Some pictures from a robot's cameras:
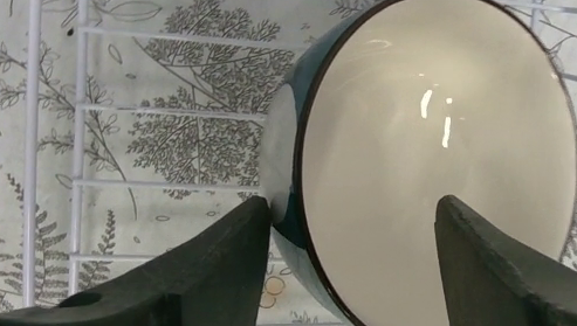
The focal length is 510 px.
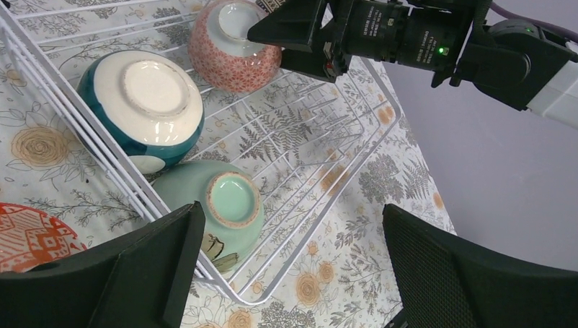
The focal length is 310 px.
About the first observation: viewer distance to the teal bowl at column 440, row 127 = 6.7 in.
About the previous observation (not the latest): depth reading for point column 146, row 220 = 9.4 in.
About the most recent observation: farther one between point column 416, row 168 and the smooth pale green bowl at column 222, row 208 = Point column 416, row 168.
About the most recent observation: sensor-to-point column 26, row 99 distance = 11.1 in.
